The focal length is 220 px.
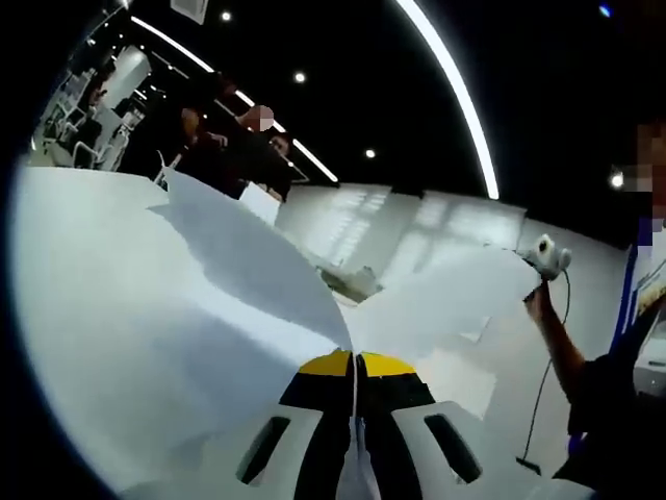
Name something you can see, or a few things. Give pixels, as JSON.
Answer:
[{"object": "white tabletop", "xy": [104, 313]}]

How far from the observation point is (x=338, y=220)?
4.313 meters

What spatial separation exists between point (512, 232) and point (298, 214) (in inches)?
183.88

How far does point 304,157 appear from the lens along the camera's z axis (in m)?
4.739

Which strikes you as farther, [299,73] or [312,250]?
[312,250]

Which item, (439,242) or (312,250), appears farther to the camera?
(312,250)

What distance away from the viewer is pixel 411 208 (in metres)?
3.379

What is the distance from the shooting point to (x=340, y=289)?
2.964m

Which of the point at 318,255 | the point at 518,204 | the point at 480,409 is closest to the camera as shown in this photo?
the point at 480,409

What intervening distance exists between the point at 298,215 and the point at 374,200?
7.294ft

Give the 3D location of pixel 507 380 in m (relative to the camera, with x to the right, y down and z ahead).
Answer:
(1.546, 1.297, 1.499)

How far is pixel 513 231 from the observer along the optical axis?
2194 mm

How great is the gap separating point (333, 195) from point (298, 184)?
1896 millimetres

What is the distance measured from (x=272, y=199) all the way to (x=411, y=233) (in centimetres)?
244.6

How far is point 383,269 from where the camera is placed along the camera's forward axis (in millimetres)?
3168

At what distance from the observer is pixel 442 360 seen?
36.22 inches

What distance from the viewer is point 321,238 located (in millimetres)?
4366

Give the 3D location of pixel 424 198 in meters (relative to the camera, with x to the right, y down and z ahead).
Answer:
(1.146, -0.831, 3.328)
